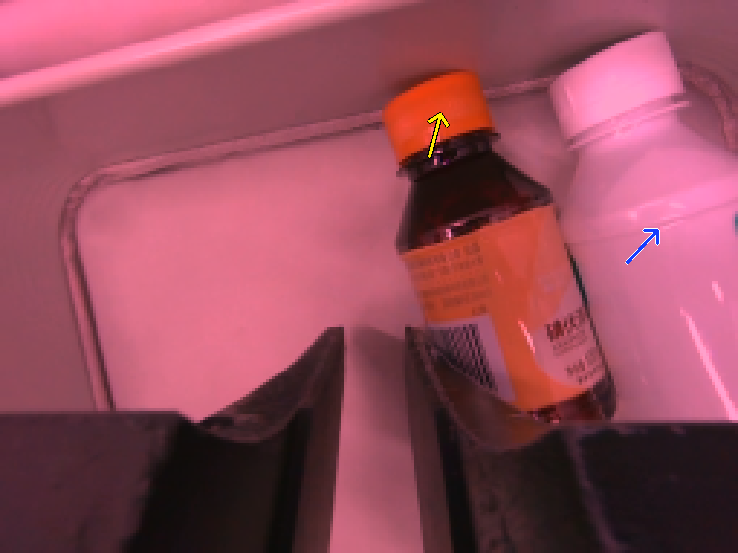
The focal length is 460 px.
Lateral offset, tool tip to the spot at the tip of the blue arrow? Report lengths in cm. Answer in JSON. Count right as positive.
{"right_cm": 6.6}

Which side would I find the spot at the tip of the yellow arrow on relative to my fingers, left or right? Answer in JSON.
{"estimate": "right"}

